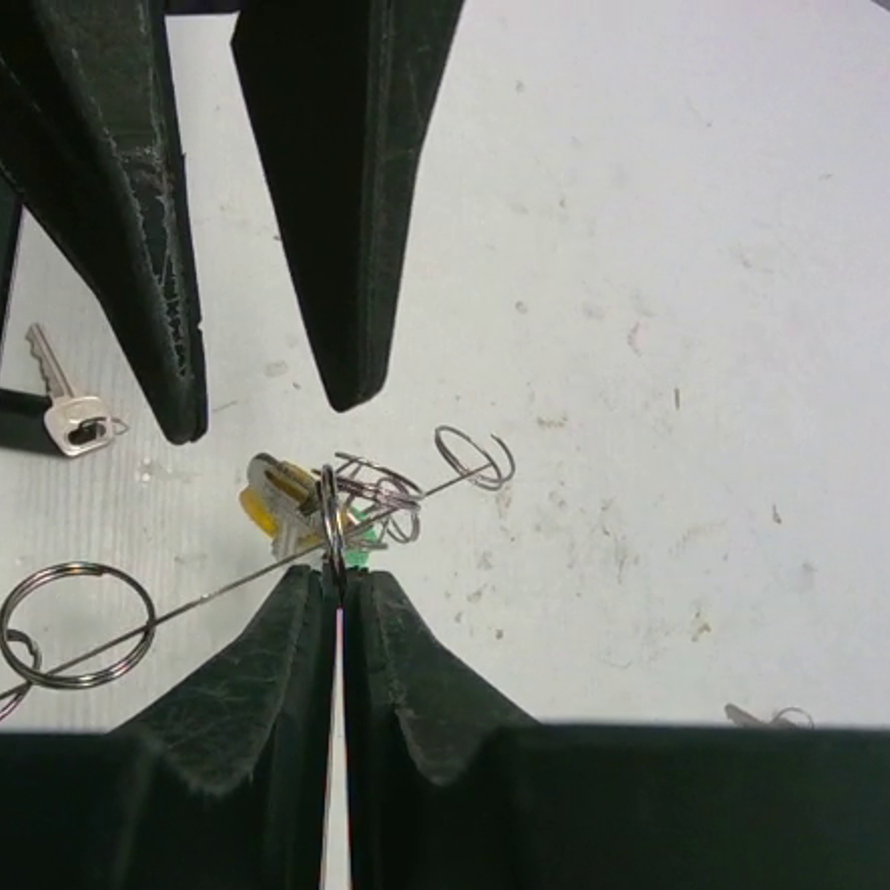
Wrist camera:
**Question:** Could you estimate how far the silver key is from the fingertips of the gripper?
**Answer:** Approximately 8.0 inches.

